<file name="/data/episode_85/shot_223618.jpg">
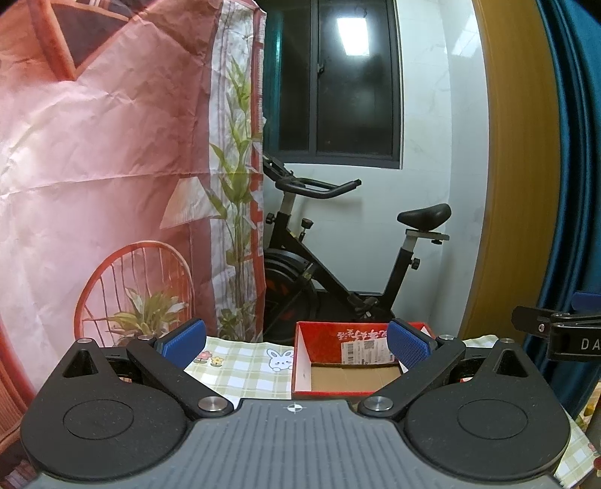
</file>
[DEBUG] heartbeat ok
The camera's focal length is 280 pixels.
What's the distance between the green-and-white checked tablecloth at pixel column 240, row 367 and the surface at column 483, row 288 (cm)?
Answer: ~83.3 cm.
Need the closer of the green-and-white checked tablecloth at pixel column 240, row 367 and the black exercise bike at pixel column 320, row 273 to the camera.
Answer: The green-and-white checked tablecloth.
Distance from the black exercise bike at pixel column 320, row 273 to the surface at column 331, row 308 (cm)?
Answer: ~19.7 cm.
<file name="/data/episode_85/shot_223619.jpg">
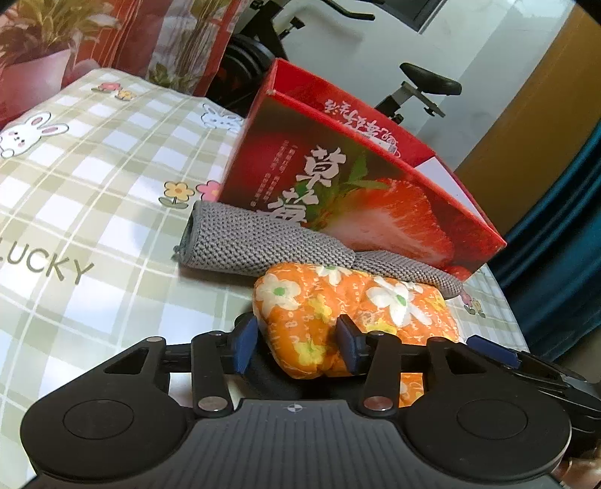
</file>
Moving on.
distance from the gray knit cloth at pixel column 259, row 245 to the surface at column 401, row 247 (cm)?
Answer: ~14.2 cm.
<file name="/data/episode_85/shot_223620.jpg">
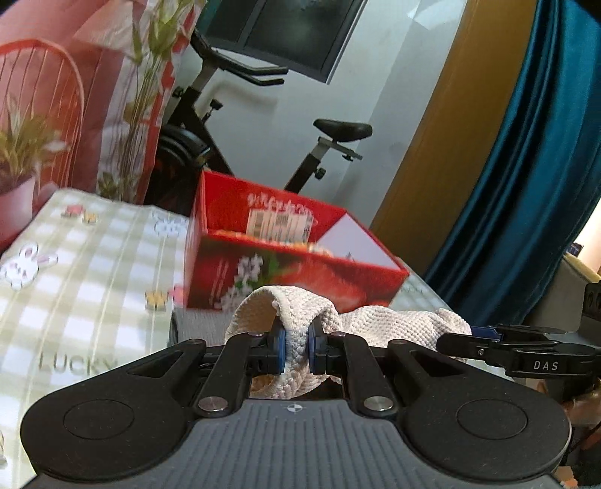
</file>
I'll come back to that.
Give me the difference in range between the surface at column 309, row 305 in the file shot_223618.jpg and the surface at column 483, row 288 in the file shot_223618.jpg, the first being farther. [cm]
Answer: ~55.4 cm.
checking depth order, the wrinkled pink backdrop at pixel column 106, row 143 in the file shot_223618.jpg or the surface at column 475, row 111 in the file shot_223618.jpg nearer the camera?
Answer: The wrinkled pink backdrop at pixel column 106, row 143 in the file shot_223618.jpg.
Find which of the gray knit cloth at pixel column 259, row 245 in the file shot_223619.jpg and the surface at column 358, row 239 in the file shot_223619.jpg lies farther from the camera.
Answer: The surface at column 358, row 239 in the file shot_223619.jpg.
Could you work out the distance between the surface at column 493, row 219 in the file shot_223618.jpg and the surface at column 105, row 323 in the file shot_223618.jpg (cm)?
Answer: ~111.4 cm.
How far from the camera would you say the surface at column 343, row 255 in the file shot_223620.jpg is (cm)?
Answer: ~52.3 cm.
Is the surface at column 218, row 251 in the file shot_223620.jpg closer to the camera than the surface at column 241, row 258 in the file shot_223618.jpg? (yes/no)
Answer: Yes.
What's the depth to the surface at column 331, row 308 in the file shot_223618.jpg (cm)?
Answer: ~138.7 cm.
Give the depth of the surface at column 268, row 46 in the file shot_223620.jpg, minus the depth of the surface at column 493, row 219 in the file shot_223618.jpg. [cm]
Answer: 46.1 cm.
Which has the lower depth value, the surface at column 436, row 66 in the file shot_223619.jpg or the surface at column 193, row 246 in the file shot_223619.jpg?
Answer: The surface at column 193, row 246 in the file shot_223619.jpg.
